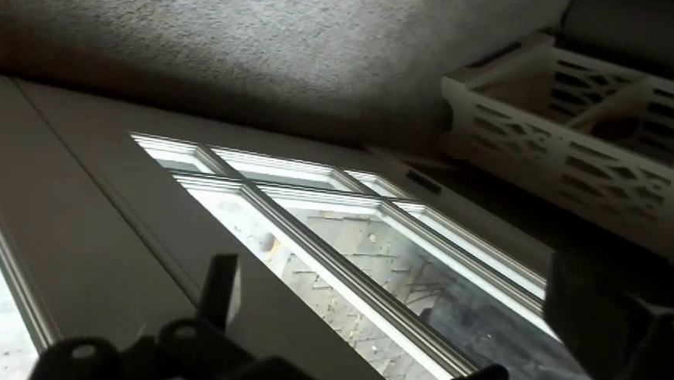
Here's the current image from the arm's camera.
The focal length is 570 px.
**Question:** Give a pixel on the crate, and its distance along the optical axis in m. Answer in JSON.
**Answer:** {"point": [557, 144], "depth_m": 1.65}

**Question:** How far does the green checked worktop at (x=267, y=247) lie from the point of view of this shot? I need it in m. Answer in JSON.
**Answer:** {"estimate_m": null}

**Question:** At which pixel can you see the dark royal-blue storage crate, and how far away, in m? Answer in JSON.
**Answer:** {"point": null, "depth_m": null}

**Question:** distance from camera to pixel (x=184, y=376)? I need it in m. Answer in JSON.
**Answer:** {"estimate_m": 0.10}

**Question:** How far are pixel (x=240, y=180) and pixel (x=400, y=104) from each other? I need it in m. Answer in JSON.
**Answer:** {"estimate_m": 0.88}

